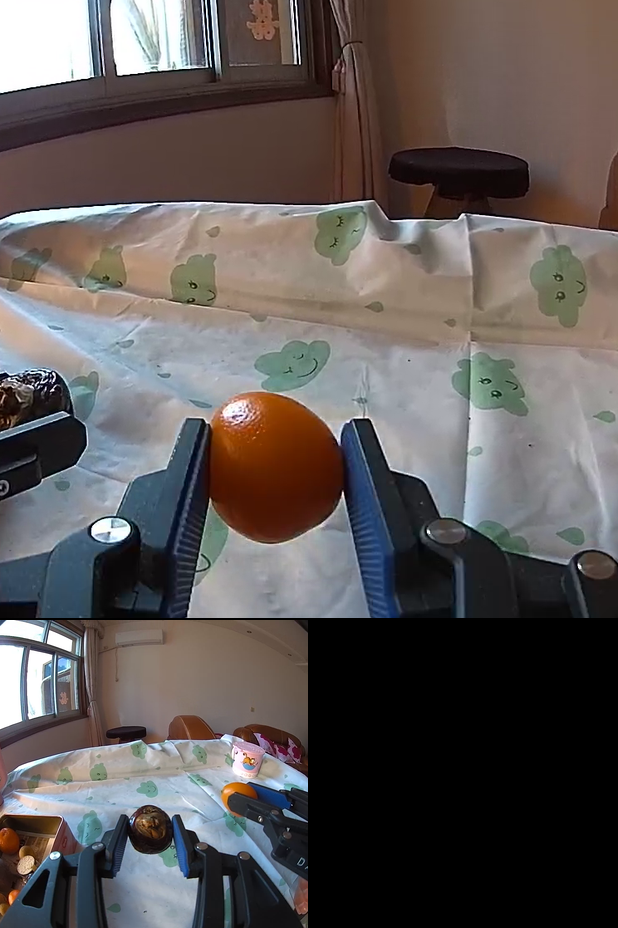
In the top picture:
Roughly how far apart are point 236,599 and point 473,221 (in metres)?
0.335

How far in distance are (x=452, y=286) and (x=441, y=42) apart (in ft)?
7.615

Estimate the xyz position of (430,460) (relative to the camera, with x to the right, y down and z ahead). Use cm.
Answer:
(6.0, 7.4, 23.7)

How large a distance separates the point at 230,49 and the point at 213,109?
0.347 metres

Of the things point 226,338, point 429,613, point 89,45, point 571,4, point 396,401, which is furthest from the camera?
point 571,4

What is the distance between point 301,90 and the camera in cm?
211.1

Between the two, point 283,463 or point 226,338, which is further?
point 226,338

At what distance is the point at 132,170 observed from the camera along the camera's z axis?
1.499 m

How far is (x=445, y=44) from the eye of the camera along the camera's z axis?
2202 millimetres

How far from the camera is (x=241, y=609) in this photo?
16.7 cm

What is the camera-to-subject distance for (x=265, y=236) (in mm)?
417

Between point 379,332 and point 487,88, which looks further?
point 487,88

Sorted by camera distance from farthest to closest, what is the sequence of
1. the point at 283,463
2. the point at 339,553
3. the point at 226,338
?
the point at 226,338, the point at 339,553, the point at 283,463

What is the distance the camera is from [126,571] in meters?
0.071

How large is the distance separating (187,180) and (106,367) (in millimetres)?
1498

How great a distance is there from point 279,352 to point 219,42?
176.3cm

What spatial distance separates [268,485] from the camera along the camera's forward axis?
106 mm

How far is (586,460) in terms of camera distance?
8.93 inches

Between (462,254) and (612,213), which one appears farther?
(612,213)

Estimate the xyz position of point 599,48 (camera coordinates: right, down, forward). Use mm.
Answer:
(1330, -1149, 1799)

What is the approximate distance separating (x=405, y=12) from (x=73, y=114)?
1.775 m

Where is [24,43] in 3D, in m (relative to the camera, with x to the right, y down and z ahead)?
(-0.810, -0.771, 1.161)

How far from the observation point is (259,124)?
1.931 metres
